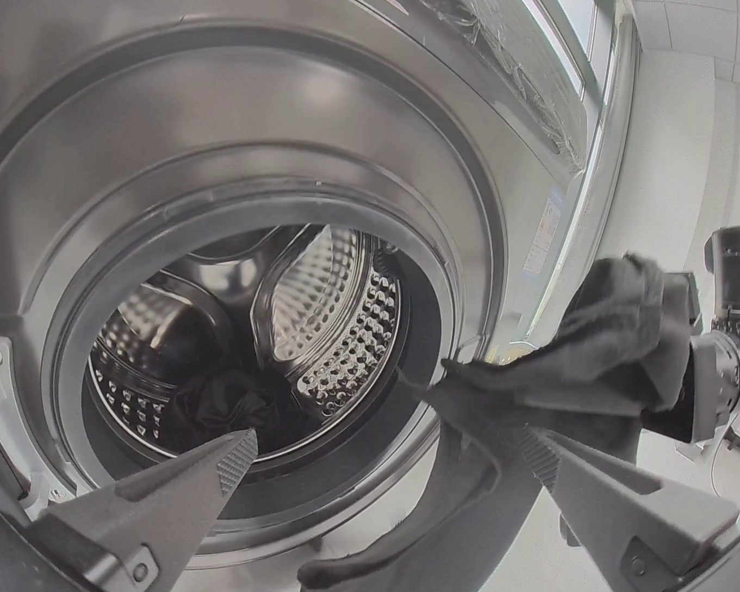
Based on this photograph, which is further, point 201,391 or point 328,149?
point 201,391

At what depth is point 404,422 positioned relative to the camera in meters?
0.293

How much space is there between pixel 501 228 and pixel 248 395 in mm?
359

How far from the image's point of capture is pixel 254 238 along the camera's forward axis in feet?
1.288

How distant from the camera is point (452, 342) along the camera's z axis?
266mm

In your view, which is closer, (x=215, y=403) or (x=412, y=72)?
(x=412, y=72)

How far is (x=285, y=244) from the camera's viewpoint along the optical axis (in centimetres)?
43.1

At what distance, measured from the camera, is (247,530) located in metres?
0.219

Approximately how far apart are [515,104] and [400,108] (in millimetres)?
107

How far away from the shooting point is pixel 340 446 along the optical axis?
32.6 cm

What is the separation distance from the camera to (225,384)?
1.117ft

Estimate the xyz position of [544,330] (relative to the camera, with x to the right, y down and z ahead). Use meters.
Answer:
(1.291, 0.265, 1.869)

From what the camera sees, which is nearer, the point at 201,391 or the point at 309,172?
the point at 309,172

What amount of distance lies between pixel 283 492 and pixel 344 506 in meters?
0.088

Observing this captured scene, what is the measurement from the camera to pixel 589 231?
1.633 meters

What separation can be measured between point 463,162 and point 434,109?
47mm

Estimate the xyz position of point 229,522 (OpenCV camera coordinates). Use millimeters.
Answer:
(-134, 213, 207)

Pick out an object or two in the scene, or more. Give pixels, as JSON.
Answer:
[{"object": "hanging cloth", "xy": [470, 525]}]
